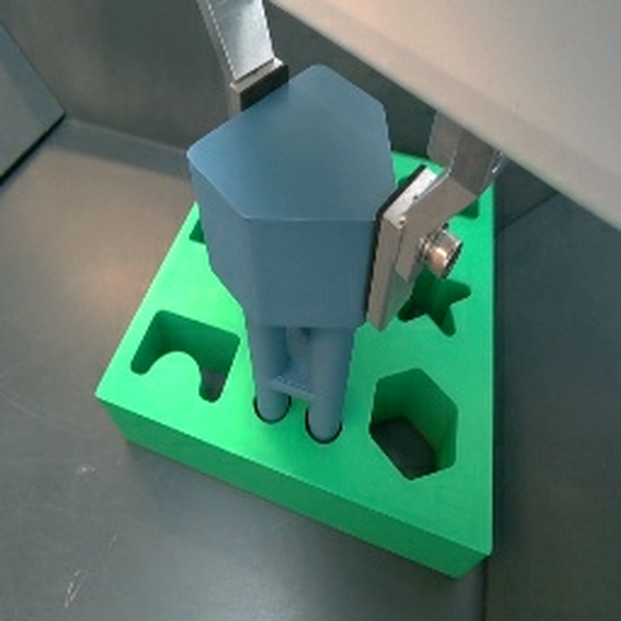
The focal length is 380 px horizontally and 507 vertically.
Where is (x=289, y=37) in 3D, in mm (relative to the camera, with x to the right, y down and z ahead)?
(-12, -186, 341)

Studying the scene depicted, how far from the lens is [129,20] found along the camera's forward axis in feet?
1.23

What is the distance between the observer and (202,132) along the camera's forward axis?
1.323 ft

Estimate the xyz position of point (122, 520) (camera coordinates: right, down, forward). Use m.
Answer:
(-0.117, 0.102, 0.243)

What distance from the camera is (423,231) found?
0.363ft

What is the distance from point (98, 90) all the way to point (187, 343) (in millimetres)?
292

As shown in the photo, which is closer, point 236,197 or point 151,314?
point 236,197

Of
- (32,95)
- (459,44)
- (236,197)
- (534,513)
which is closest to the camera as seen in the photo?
(459,44)

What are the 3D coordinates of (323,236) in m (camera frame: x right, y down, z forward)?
(0.007, -0.019, 0.127)

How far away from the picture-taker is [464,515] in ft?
0.64

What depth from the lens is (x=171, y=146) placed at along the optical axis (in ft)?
1.39

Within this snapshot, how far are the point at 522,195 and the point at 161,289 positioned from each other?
0.31m

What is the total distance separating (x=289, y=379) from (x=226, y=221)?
88 millimetres

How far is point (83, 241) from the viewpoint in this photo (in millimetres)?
357

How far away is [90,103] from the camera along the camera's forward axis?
1.416 feet

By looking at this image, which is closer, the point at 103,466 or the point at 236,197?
the point at 236,197

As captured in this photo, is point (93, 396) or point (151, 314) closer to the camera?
point (151, 314)

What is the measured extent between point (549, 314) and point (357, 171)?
0.711ft

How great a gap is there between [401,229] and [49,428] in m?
0.28

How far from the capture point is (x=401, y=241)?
0.12 meters

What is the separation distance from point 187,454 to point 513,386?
228mm

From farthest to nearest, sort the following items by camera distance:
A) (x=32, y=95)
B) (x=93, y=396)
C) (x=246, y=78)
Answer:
(x=32, y=95) > (x=93, y=396) > (x=246, y=78)

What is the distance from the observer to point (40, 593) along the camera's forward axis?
22.4cm
